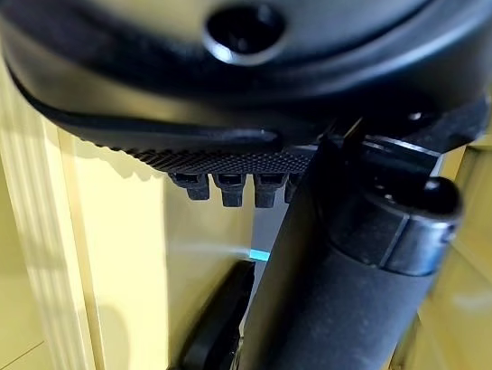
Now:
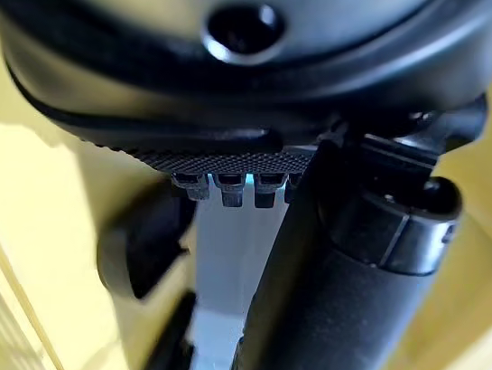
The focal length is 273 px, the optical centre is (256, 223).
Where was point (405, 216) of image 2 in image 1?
on the gripper
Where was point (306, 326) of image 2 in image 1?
on the gripper
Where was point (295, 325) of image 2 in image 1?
on the gripper
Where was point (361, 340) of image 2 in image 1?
on the gripper
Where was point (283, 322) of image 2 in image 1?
on the gripper
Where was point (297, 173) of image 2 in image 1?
on the gripper
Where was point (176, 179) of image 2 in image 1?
on the gripper
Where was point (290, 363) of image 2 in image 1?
on the gripper
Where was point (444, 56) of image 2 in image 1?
on the gripper
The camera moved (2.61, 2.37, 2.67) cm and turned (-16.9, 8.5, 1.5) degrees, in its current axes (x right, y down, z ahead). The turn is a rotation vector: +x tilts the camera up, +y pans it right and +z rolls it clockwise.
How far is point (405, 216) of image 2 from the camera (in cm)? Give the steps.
Match in image 1: it moves with the camera, so can't triangulate
Depth by eye ≈ 5.4 cm
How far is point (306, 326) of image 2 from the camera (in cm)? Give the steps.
Match in image 1: it moves with the camera, so can't triangulate
Depth by eye ≈ 7.0 cm
